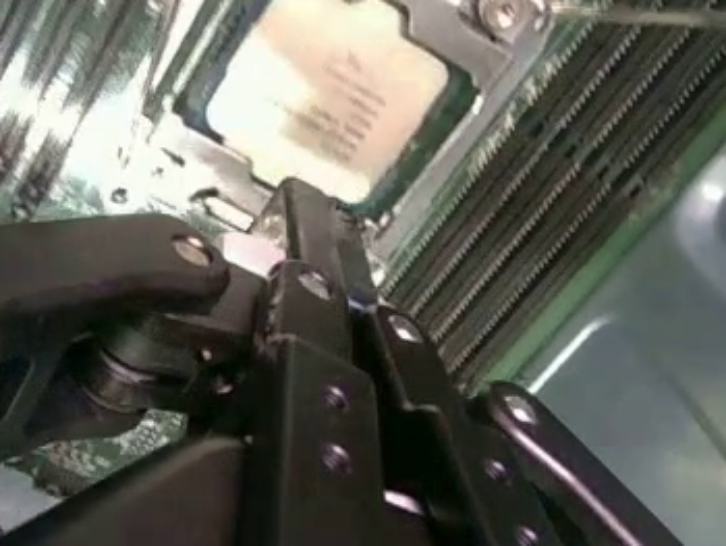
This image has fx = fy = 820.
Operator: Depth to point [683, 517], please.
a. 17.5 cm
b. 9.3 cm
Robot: a
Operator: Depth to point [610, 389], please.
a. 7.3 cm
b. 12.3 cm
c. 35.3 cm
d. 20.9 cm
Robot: d
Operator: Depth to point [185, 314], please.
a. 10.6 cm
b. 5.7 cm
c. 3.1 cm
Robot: a
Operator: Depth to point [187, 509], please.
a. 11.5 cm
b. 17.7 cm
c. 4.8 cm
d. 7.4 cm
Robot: d
